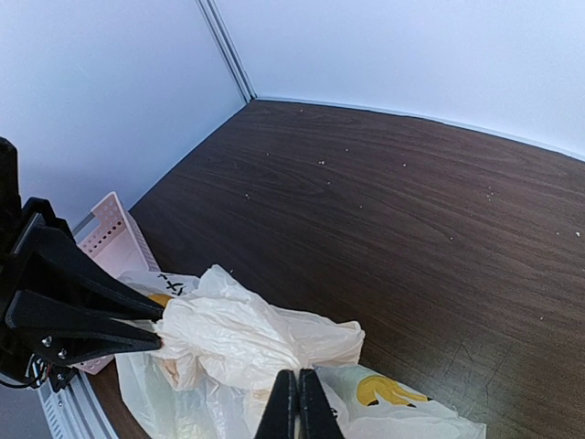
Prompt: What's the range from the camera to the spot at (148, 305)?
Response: The depth is 14.3 centimeters.

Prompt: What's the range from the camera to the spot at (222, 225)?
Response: The depth is 49.7 centimeters.

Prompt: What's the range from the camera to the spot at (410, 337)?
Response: The depth is 29.2 centimeters.

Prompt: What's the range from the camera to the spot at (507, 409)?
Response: The depth is 20.6 centimeters.

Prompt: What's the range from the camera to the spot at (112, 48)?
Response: The depth is 52.9 centimeters.

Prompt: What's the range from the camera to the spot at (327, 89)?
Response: The depth is 65.5 centimeters.

